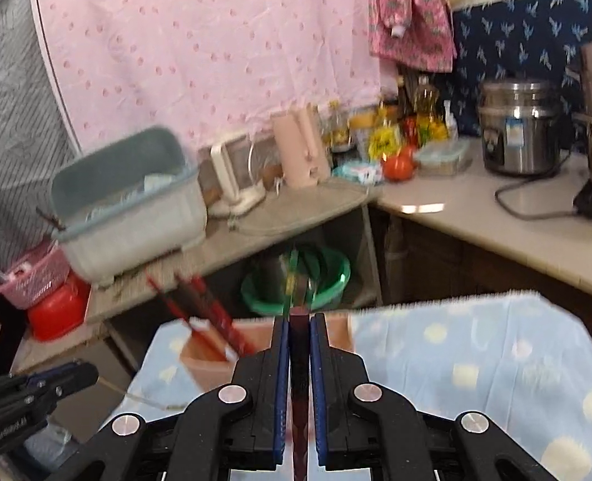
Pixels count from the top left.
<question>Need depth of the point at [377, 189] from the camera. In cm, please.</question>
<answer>About 88.7 centimeters from the camera.</answer>
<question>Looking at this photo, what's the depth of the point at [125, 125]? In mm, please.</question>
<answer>901 millimeters or so.</answer>
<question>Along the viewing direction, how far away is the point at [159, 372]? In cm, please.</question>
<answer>Maybe 52.3 centimeters.</answer>
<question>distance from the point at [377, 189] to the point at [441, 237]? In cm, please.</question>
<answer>~22.3 centimeters</answer>
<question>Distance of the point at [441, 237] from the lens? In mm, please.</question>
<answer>It's 895 millimeters away.</answer>
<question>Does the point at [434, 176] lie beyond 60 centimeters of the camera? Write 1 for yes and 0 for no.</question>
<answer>1</answer>
